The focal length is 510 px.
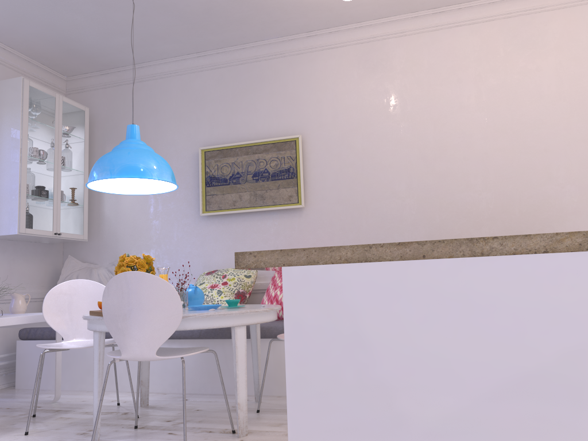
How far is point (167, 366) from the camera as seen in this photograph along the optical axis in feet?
12.3

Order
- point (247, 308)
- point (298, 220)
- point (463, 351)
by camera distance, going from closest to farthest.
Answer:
point (463, 351) < point (247, 308) < point (298, 220)

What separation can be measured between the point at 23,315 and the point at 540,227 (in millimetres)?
3697

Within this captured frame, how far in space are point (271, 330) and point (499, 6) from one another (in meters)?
3.09

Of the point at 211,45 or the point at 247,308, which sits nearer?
the point at 247,308

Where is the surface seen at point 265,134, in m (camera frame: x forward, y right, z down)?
(4.54, -0.25, -0.77)

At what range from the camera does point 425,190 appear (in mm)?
4079

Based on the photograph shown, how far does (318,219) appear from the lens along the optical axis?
4.31 m

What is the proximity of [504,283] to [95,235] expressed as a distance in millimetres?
4499

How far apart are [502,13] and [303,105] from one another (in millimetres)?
1749

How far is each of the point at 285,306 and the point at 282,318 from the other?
257 centimetres

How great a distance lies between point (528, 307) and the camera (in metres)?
1.14

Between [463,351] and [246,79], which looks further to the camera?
[246,79]

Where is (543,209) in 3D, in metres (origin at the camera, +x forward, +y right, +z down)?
(3.81, 1.87, -0.08)

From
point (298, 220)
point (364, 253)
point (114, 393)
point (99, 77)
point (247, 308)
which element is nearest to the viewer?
point (364, 253)

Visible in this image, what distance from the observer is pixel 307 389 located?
4.14 feet

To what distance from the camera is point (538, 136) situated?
3.88m

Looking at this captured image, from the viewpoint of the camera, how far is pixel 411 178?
412 cm

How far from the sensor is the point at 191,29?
14.2 feet

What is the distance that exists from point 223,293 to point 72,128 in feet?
7.20

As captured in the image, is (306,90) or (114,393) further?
(306,90)

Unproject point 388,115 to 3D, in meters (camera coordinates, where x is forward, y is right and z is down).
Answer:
(4.23, 0.79, -0.88)

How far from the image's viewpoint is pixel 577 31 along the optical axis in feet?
12.7
